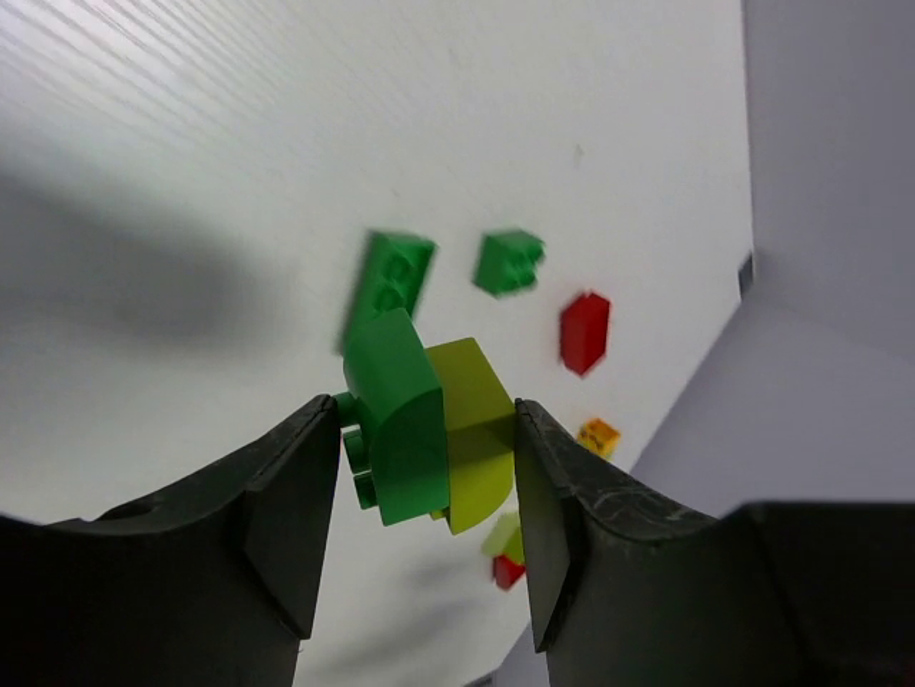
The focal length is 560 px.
(1) Width across the red lego at pixel x=586, y=318, please. I need it in mm. Digits only.
Solution: 37
